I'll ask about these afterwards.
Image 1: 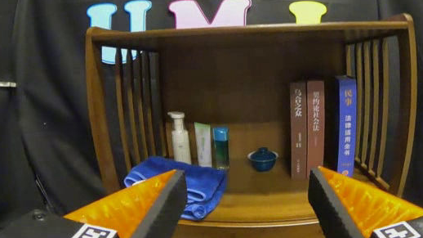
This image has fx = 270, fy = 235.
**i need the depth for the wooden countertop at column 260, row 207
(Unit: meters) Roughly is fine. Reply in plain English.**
From where the picture was taken, the wooden countertop at column 260, row 207 is about 0.49 meters away.

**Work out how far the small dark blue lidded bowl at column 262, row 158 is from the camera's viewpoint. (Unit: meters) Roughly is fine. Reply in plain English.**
The depth of the small dark blue lidded bowl at column 262, row 158 is 0.64 meters.

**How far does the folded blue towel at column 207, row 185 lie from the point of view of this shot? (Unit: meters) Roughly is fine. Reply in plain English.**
The camera depth at the folded blue towel at column 207, row 185 is 0.51 meters.

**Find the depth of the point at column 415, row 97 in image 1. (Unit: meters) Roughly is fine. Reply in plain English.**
Seen from the camera, the point at column 415, row 97 in image 1 lies at a depth of 0.33 meters.

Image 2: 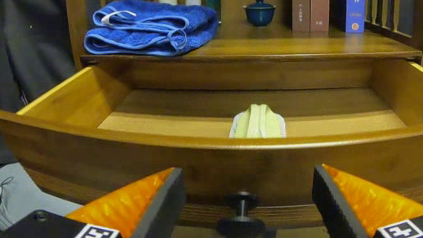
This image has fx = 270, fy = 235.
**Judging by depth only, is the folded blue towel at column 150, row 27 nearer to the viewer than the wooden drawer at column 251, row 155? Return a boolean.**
False

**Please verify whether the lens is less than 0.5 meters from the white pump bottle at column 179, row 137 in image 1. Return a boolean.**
False

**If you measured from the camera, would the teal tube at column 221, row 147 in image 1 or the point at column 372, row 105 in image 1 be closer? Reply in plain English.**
Of the point at column 372, row 105 in image 1 and the teal tube at column 221, row 147 in image 1, the one nearer the lens is the point at column 372, row 105 in image 1.

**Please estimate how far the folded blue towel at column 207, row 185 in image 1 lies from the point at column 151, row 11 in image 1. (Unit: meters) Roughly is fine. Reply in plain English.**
Taking depth into account, the folded blue towel at column 207, row 185 in image 1 and the point at column 151, row 11 in image 1 are 0.85 meters apart.

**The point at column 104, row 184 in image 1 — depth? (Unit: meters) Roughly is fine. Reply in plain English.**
The point at column 104, row 184 in image 1 appears at a camera distance of 0.46 meters.

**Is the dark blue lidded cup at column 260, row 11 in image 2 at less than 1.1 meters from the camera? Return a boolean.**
True

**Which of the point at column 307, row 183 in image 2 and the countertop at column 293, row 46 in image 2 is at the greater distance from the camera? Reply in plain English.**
Measured from the camera, the farther of the point at column 307, row 183 in image 2 and the countertop at column 293, row 46 in image 2 is the countertop at column 293, row 46 in image 2.

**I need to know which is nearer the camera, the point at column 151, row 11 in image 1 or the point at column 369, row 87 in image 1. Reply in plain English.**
When the point at column 151, row 11 in image 1 and the point at column 369, row 87 in image 1 are compared by distance to the camera, the closer is the point at column 369, row 87 in image 1.

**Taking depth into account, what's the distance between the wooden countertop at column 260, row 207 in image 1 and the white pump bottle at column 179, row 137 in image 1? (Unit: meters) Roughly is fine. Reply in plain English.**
As the crow flies, the wooden countertop at column 260, row 207 in image 1 to the white pump bottle at column 179, row 137 in image 1 is 0.28 meters.

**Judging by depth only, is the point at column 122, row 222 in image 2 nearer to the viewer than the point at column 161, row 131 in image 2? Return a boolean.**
True

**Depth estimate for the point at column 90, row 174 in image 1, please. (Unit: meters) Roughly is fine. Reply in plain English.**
The point at column 90, row 174 in image 1 lies at roughly 1.22 meters from the camera.

